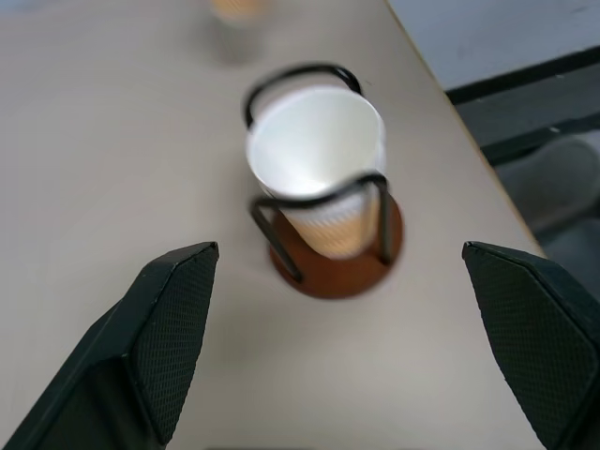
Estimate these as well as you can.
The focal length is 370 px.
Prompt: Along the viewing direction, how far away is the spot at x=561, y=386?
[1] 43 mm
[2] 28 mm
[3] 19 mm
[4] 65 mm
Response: [4]

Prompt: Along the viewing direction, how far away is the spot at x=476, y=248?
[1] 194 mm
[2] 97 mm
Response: [2]

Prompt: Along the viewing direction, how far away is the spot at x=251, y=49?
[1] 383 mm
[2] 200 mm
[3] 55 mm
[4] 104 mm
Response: [1]

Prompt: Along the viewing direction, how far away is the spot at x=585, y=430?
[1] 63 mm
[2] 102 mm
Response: [1]

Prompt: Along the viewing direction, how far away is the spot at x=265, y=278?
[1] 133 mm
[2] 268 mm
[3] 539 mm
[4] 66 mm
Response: [2]

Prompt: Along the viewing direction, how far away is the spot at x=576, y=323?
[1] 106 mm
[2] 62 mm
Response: [2]

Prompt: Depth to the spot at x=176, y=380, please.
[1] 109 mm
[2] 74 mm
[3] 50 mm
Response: [2]

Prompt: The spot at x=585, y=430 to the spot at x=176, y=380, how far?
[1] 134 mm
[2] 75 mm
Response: [2]

